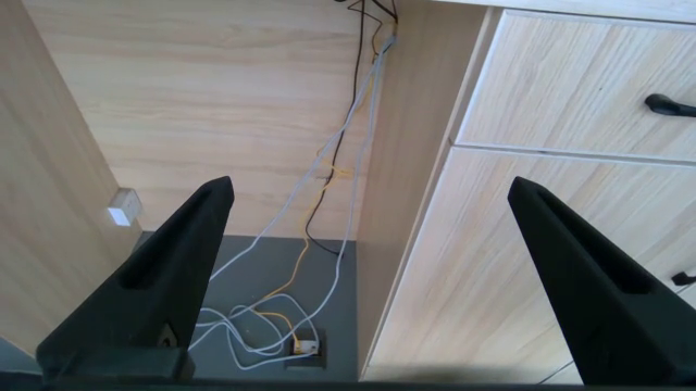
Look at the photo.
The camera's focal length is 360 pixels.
how far between point (275, 151) and point (408, 93)
Give it in mm. -> 530
Check which of point (437, 154) and point (347, 252) is farther from the camera. -> point (347, 252)
From this vantage point, how far off is point (408, 93)? Give it in mm. -> 570
Length of the straight line joining point (251, 322) and point (546, 110)? Give it in mm. -> 995
So which is further, point (439, 206) or point (546, 110)? -> point (439, 206)
